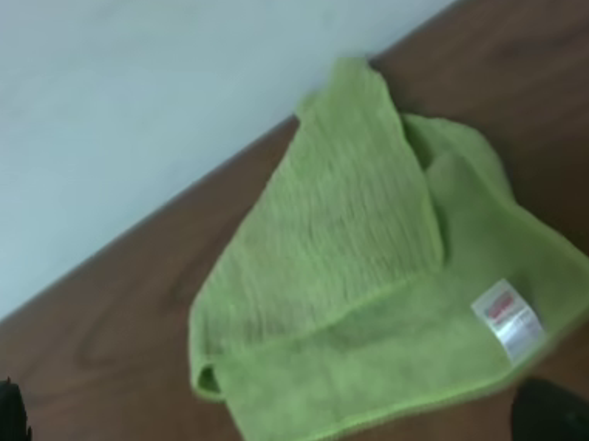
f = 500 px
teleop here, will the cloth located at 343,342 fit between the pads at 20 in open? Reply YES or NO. YES
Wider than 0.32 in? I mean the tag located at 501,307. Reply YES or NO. YES
